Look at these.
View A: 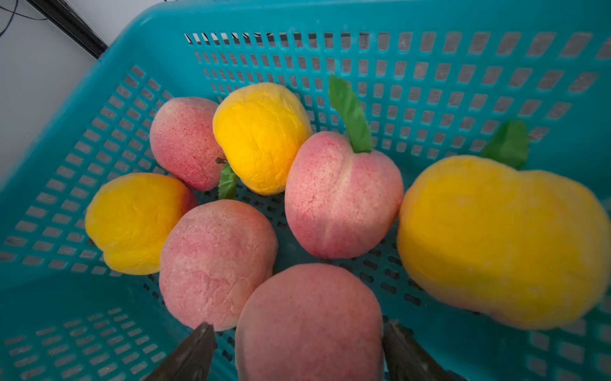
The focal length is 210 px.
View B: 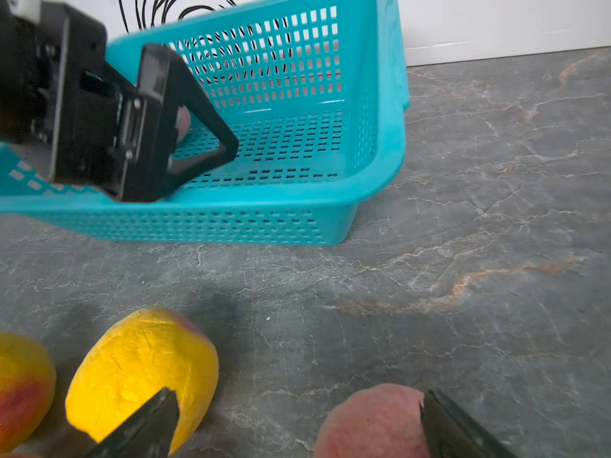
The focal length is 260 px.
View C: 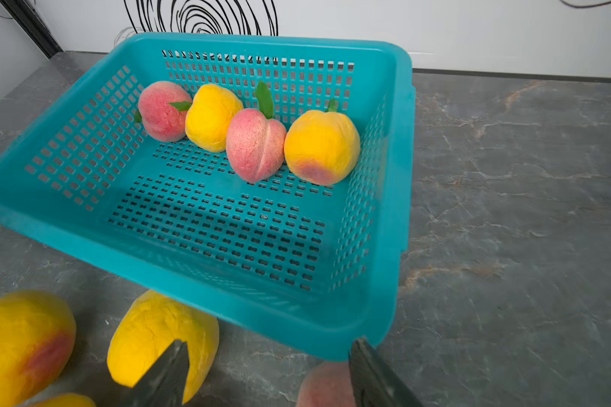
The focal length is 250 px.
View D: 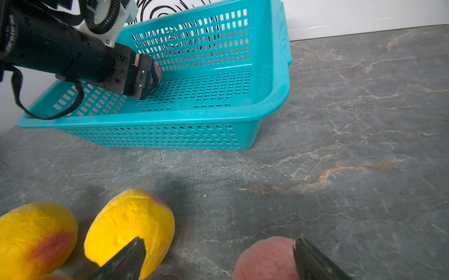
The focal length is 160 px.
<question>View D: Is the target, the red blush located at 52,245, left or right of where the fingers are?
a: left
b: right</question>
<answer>a</answer>
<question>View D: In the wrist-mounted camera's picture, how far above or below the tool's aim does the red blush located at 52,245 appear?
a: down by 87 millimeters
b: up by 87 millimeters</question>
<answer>a</answer>
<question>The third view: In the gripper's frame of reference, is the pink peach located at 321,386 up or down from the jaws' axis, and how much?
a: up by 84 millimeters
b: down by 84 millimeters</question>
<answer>b</answer>
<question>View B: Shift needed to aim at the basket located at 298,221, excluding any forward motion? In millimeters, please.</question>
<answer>Left by 7 millimeters and up by 10 millimeters.</answer>
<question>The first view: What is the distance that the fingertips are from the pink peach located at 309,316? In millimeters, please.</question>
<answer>7 millimeters.</answer>
